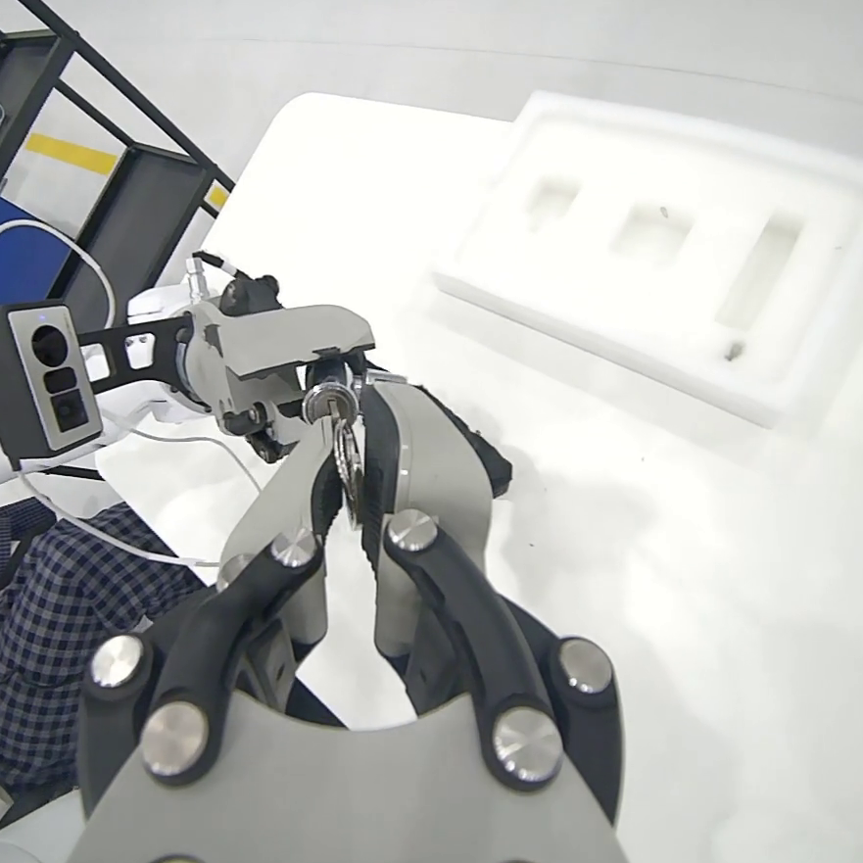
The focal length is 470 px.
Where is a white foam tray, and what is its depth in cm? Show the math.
Pixel: (703, 255)
Edges: (504, 161), (848, 306)
Apparent span = sqrt((848 - 504)^2 + (306 - 161)^2) = 373 px
Physical span ≈ 30.1 cm
Distance from the camera = focal length * physical span / apparent span = 470 * 30.1 / 373 = 37.9 cm
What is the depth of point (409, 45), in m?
1.351
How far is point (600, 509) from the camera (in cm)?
37.6
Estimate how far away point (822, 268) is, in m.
0.314
